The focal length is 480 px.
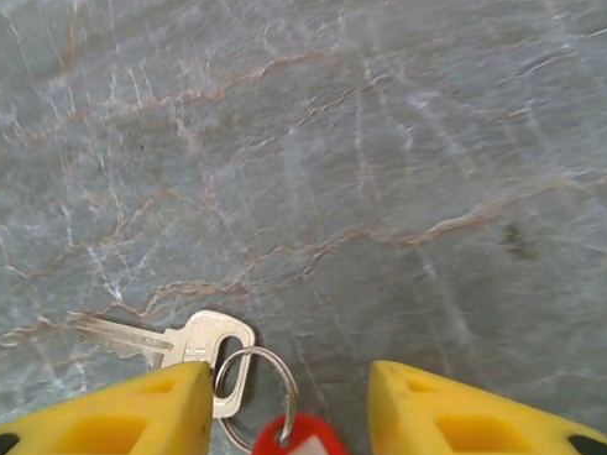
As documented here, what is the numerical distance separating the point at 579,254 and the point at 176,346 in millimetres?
98

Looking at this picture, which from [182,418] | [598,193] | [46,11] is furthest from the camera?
[46,11]

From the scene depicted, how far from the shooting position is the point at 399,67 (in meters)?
0.12

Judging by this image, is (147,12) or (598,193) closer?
(598,193)

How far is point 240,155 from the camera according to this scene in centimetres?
12.9

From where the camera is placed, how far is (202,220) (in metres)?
0.13

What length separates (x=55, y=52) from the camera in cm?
15.0

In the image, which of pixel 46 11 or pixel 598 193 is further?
pixel 46 11

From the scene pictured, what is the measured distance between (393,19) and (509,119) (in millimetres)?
40

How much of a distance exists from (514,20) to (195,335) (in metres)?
0.11

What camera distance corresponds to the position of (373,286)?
0.12m

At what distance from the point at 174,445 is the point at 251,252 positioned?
61 millimetres

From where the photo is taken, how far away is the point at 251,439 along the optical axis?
119 mm

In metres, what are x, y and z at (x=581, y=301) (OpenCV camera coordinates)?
(0.059, 0.016, 0.105)

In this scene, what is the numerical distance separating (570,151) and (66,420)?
0.11 m

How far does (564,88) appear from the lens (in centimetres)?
11.1

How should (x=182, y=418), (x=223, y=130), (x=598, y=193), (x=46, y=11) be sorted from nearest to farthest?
(x=182, y=418)
(x=598, y=193)
(x=223, y=130)
(x=46, y=11)

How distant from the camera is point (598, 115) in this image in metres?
0.11

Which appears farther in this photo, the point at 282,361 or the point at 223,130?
the point at 223,130

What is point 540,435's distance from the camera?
0.07 meters

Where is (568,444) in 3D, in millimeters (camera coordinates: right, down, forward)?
(34, 28, 64)

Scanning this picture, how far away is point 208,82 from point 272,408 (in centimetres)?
8.9

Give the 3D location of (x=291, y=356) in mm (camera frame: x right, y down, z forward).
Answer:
(-3, 31, 119)
